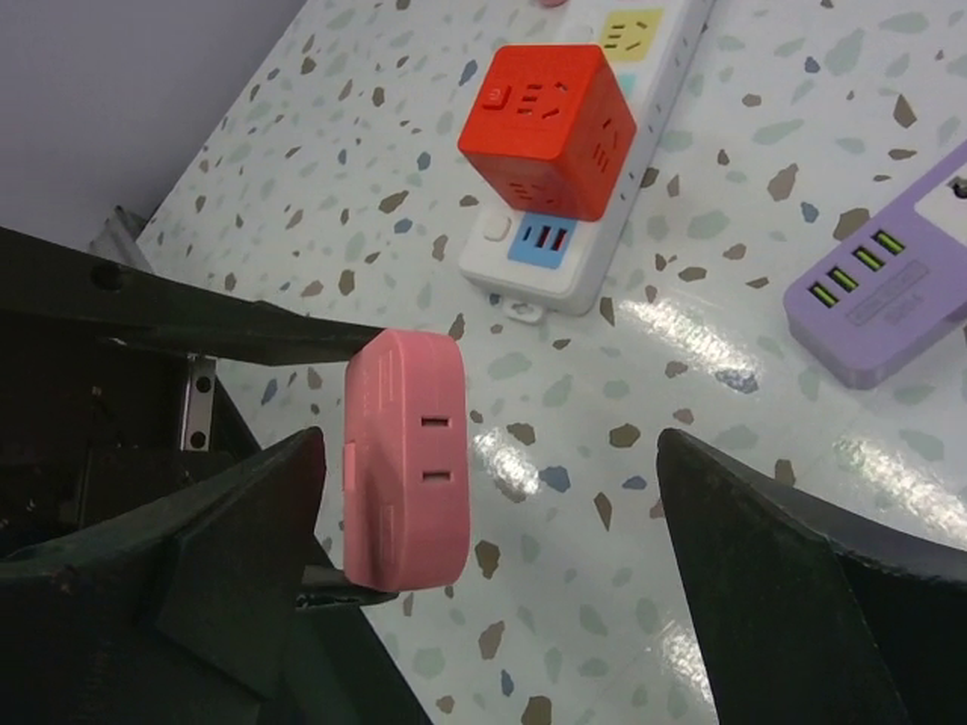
Query: Relative to my fingertips, how far to the side is the pink adapter at pixel (404, 452)? Reply in plain English.
Result: Seen from the wrist camera, the pink adapter at pixel (404, 452) is offset from the fingertips by 19 mm to the left.
Query: Left or right of the claw is the purple power strip at pixel (884, 295)? Reply in plain English.
Result: To line up with the purple power strip at pixel (884, 295), the gripper must shift right.
Query: How far forward until the jaws are level with the purple power strip at pixel (884, 295)? Reply in plain English.
Result: Counting only the direction the gripper points, the purple power strip at pixel (884, 295) is ahead of the jaw tips by 91 mm.
Query: Say the depth of the pink adapter at pixel (404, 452). Reply in plain English.
Result: The depth of the pink adapter at pixel (404, 452) is 136 mm.
